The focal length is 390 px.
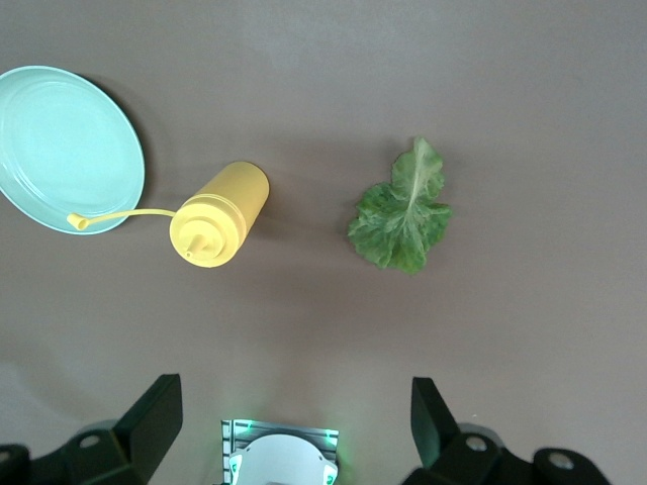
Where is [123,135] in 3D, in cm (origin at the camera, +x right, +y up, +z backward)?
(-24.1, 13.0, -46.3)

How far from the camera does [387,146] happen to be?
0.461 metres

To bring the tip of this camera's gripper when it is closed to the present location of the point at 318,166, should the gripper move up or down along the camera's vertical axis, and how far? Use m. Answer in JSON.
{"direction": "up", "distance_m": 0.155}

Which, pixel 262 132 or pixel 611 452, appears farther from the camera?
pixel 611 452

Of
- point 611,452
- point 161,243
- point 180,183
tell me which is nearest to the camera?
point 180,183

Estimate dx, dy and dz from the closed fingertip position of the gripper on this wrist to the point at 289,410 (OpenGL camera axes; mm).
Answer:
(-49, -214, -478)

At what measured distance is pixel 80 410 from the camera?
66.8cm

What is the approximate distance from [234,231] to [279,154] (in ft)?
0.552

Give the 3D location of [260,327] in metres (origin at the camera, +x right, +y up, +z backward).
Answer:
(-0.097, -0.123, -0.577)

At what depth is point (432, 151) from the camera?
441mm

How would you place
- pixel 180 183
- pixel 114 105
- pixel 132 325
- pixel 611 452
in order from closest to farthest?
pixel 114 105
pixel 180 183
pixel 132 325
pixel 611 452

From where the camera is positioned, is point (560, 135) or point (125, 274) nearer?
point (560, 135)

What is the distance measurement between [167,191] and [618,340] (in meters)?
0.652

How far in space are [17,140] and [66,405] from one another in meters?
0.452

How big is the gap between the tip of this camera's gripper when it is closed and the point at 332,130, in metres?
0.352

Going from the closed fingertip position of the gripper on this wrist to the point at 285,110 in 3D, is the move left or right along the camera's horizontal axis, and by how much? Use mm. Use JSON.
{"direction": "left", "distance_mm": 36}

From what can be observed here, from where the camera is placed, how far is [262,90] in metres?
0.443

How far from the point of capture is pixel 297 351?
23.22 inches

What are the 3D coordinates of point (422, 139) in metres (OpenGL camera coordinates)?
(0.107, 0.116, -0.434)

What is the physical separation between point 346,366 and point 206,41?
471 millimetres

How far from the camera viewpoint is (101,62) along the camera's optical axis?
1.447 feet

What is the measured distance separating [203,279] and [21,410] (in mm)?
450

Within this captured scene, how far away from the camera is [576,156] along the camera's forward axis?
0.452m

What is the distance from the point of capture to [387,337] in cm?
57.1

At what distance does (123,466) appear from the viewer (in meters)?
0.092

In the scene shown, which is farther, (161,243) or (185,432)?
(185,432)

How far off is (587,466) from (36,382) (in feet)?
2.609
